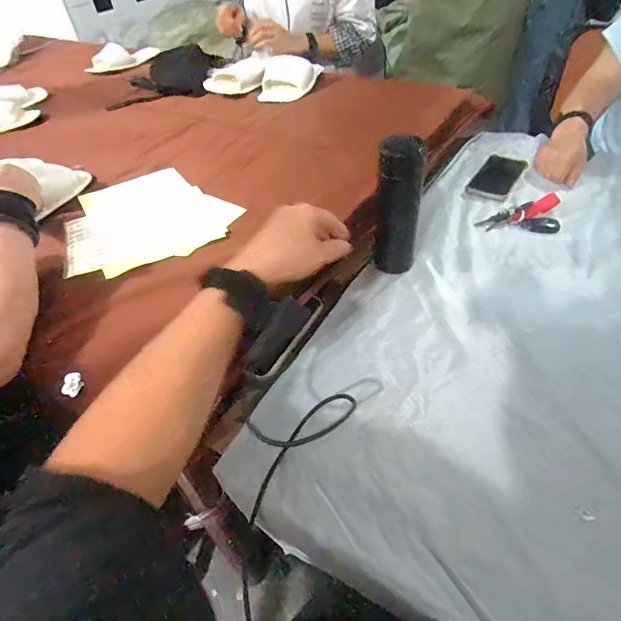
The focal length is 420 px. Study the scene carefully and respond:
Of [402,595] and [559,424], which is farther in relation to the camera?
[559,424]

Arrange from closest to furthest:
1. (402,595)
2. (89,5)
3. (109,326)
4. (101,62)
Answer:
(402,595) → (109,326) → (101,62) → (89,5)

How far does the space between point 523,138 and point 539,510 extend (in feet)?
2.752

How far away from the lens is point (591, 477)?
44.1cm

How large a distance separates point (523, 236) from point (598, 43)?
73.0cm

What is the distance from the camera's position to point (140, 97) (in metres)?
1.106

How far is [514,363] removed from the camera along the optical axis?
20.75 inches

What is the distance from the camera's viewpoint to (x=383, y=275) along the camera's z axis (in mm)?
675

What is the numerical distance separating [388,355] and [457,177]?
18.98 inches

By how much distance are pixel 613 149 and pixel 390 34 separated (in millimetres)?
1598

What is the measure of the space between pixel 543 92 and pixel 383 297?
1.172 meters

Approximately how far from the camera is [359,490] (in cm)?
44.4

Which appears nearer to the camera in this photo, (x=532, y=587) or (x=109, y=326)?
(x=532, y=587)

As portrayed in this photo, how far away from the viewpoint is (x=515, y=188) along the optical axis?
2.746 feet

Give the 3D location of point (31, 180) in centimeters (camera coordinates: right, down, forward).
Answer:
(-43.0, -20.1, 64.5)

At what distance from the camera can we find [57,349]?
468mm

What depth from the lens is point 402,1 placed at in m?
2.039

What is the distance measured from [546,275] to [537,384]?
222 millimetres

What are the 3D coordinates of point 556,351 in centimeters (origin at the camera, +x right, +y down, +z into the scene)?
(31.4, 5.2, 53.4)

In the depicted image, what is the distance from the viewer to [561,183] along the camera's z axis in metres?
0.842

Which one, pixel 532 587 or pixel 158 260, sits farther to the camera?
pixel 158 260

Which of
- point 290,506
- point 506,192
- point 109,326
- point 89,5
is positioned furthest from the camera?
point 89,5

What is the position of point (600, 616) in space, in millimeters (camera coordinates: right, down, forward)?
(253, 267, 364)
